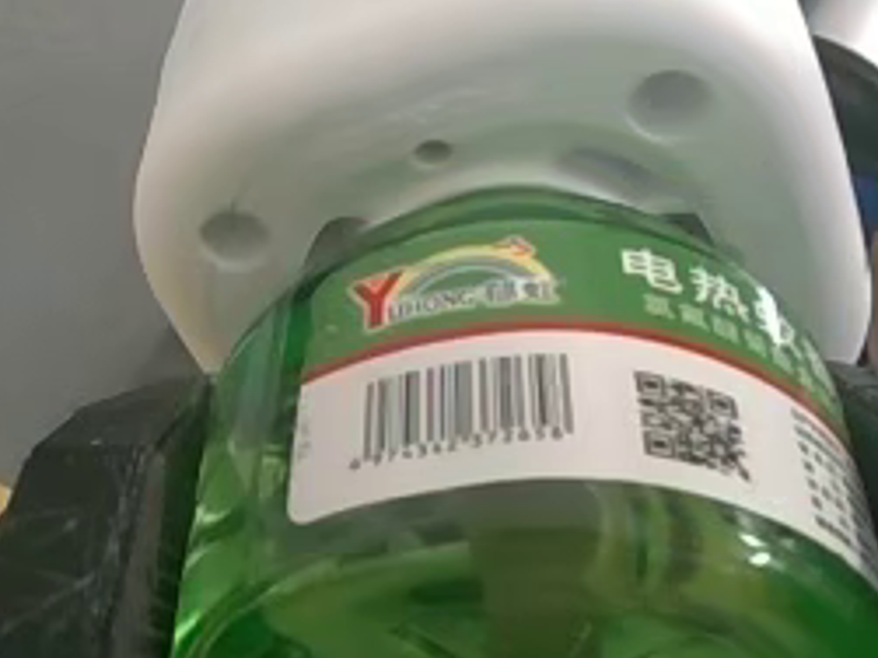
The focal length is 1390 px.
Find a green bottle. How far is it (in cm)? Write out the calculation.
Position in the image: (533, 642)
Opposite edges: (190, 554), (876, 554)
Apparent size = 876 − 190 = 686 px
True size ≈ 3.7 cm
Distance from the camera = focal length × true size ÷ apparent size = 1390 × 3.7 ÷ 686 = 7.5 cm
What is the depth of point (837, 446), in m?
0.080
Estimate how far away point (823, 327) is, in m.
0.109
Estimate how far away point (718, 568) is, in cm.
6.7
